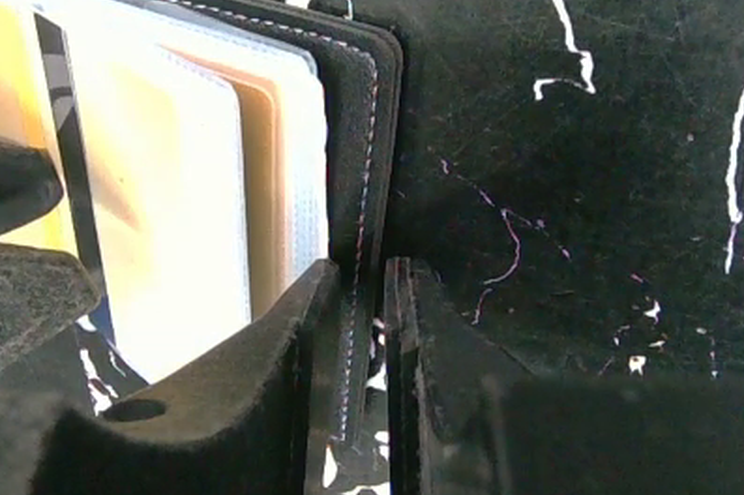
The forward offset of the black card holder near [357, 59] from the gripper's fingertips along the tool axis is 17 millimeters.
